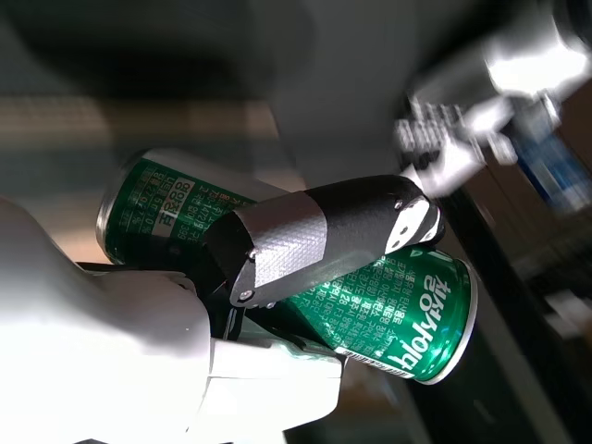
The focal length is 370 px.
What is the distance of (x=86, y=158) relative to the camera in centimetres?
20.1

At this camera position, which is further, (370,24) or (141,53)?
(370,24)

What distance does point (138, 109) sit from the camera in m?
0.232

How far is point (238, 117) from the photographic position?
264 mm

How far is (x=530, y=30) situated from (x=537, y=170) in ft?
0.884

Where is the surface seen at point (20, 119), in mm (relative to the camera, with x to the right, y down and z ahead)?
(-152, -57, 197)

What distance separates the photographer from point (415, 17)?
0.262 m

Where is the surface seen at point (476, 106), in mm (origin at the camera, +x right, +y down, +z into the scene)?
(156, -103, 316)

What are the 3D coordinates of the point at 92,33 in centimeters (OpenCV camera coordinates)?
(-10.5, -9.7, 18.4)

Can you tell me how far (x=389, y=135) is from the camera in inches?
16.19

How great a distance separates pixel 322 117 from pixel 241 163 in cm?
11.9

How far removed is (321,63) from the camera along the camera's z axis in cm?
26.7

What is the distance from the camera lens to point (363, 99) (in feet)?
1.076

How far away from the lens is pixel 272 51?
239 millimetres

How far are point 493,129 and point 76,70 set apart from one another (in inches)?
13.60

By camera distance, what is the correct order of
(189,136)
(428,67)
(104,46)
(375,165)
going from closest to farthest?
(104,46) → (189,136) → (428,67) → (375,165)

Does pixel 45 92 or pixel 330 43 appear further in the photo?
pixel 330 43

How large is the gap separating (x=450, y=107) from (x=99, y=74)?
283 millimetres

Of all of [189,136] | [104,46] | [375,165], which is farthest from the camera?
[375,165]

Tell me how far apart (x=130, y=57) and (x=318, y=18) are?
117 millimetres

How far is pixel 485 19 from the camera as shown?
294 millimetres

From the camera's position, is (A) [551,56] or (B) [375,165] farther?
(B) [375,165]

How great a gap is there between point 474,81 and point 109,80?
26.1 cm
